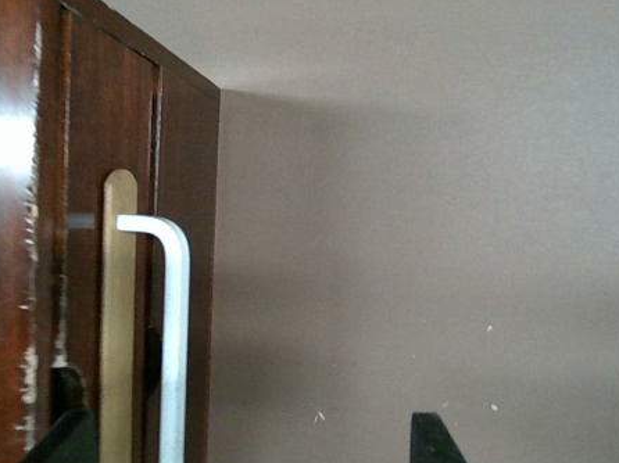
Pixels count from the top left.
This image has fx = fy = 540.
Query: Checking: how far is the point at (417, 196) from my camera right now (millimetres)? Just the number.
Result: 374
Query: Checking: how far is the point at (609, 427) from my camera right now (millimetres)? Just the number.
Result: 360
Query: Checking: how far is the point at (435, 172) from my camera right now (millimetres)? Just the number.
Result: 371
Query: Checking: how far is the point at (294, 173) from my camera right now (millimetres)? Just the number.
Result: 386
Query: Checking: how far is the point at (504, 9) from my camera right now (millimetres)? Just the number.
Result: 361
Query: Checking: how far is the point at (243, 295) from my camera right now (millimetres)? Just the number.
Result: 394
